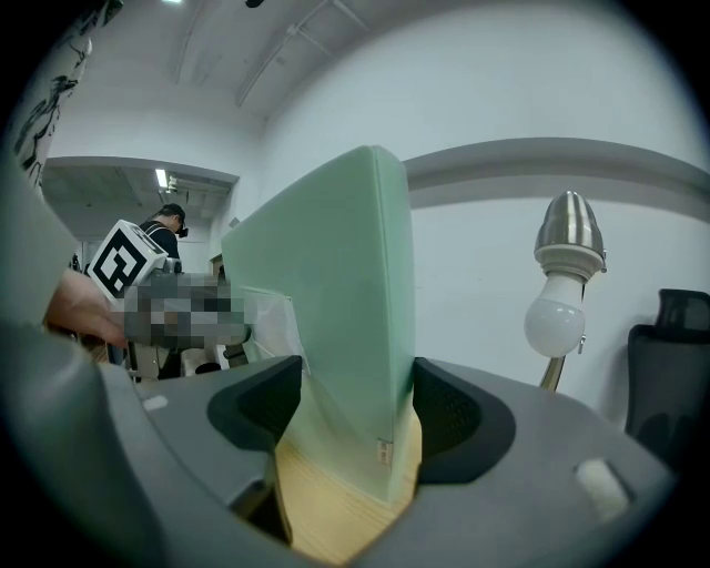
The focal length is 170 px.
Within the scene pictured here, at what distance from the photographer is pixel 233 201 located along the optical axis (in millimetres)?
1591

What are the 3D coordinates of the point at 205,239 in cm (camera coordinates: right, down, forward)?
(-551.2, -149.1, 490.4)

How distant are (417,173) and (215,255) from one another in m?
5.23

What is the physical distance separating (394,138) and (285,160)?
1016 mm

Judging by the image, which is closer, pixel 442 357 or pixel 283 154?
pixel 442 357

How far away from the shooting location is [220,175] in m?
1.41

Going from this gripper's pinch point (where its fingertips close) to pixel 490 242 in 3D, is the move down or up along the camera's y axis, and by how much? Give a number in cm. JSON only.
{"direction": "up", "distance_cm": 19.0}

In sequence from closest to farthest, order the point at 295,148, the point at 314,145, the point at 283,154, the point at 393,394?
the point at 393,394
the point at 314,145
the point at 295,148
the point at 283,154

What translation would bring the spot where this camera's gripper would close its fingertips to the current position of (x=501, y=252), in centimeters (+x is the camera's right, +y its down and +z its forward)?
(54.1, -15.1, 38.6)

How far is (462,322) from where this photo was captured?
59.5 cm

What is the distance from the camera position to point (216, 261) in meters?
4.24

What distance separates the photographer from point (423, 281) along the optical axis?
694 mm

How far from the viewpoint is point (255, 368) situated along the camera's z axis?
0.07 meters

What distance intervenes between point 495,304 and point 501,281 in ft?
0.29

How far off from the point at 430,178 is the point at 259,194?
1.68m

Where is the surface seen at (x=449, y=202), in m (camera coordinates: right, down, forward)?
(0.388, -0.316, 0.600)

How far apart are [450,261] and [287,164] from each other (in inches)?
52.96

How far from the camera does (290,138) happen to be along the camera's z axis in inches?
44.34

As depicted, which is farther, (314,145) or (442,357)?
(314,145)

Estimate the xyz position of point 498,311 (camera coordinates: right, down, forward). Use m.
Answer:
(0.533, 0.118, 0.507)

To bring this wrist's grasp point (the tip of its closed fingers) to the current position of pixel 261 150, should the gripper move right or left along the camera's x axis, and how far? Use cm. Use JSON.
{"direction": "left", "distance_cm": 113.1}

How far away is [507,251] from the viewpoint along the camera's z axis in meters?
0.48

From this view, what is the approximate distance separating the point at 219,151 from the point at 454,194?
7.478 ft

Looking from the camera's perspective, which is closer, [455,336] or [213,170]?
[455,336]

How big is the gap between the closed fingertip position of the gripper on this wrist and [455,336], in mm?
679

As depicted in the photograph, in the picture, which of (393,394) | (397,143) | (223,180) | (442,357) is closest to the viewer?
(393,394)

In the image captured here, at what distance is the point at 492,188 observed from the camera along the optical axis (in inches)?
19.21
